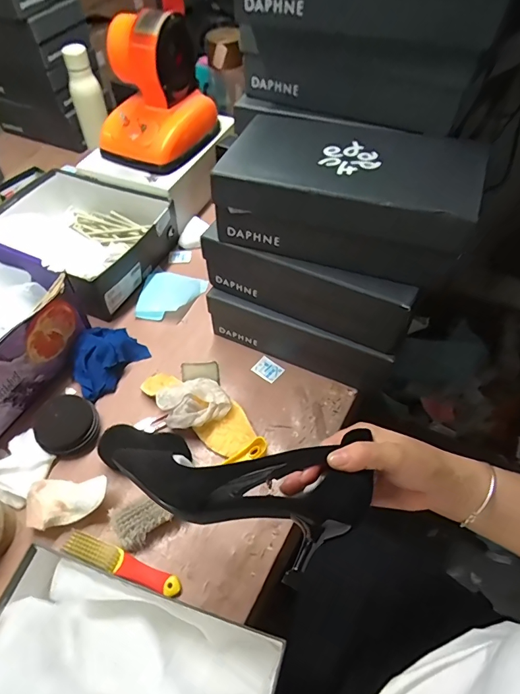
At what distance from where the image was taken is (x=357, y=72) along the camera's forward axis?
53.5 centimetres

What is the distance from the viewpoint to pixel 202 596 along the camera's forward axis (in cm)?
47.5

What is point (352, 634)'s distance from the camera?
0.433 m

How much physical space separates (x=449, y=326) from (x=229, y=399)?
0.631 meters

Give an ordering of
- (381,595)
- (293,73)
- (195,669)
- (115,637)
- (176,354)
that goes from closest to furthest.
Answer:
1. (115,637)
2. (195,669)
3. (381,595)
4. (293,73)
5. (176,354)

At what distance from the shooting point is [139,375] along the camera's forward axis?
0.672 meters

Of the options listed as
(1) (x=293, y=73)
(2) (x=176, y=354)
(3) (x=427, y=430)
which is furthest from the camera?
(3) (x=427, y=430)

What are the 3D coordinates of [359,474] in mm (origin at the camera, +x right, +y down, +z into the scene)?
(80, 104, 336)

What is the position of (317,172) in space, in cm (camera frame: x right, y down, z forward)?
(6.4, -19.7, 51.2)

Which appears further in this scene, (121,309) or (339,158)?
(121,309)

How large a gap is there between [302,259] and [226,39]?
58.0 cm

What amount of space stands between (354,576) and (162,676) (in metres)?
0.249

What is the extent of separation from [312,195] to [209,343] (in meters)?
0.314

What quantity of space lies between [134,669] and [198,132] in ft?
2.876

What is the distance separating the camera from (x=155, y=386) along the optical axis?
644 mm

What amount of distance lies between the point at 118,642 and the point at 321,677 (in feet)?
0.703

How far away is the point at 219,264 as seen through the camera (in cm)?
62.1

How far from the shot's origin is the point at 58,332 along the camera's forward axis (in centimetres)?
63.4

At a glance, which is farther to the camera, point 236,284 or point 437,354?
point 437,354

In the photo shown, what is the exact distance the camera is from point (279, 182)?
498mm

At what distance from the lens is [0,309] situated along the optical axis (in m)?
0.623

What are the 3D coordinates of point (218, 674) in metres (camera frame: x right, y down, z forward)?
(-0.044, 0.347, 0.408)

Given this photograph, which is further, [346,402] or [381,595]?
[346,402]
